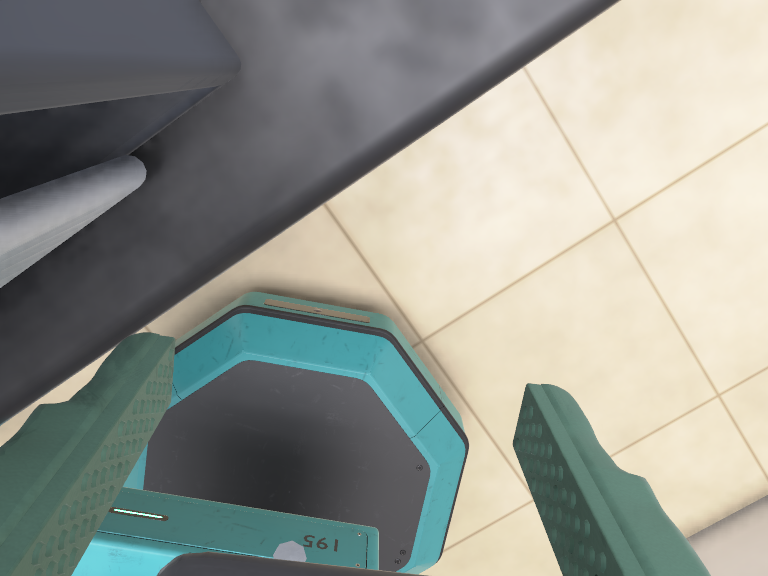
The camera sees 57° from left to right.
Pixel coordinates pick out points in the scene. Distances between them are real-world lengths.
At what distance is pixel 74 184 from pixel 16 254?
0.058 feet

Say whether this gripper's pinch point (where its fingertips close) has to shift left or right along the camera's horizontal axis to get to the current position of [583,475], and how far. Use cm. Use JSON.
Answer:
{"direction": "right", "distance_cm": 4.4}

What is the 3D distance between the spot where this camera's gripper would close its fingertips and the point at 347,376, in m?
0.721

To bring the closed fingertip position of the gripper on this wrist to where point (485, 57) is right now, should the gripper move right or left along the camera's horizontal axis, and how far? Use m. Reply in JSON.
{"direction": "right", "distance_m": 0.034}

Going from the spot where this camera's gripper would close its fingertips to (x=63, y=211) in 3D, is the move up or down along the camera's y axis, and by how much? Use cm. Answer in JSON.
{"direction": "up", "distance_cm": 3.8}

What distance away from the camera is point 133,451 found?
0.135 metres

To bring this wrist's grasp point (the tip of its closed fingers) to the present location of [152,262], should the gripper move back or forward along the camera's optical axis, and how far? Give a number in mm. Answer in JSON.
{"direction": "forward", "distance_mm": 29}

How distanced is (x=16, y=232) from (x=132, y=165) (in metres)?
0.055

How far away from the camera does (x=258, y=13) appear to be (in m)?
0.177

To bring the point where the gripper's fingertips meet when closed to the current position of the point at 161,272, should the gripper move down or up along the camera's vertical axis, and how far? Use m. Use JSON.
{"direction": "up", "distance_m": 0.029}

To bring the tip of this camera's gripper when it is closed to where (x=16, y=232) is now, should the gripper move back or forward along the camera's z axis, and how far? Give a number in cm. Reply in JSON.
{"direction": "back", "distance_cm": 5.9}

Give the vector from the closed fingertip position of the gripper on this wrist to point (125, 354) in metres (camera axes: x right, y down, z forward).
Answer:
(-0.045, -0.011, -0.020)

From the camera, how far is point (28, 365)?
0.205m

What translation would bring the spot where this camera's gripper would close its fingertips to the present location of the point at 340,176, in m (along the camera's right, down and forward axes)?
(-0.003, -0.054, 0.023)

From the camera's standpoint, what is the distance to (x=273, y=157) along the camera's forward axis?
0.614ft

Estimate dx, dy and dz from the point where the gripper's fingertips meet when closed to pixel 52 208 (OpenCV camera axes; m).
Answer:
(-0.047, -0.038, -0.047)

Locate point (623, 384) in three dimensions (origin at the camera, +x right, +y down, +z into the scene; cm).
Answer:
(35.6, 14.4, 106.1)

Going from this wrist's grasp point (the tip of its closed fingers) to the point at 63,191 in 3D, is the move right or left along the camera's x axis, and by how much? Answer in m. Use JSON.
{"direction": "left", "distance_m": 0.048}

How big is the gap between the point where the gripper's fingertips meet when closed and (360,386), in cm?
72.6
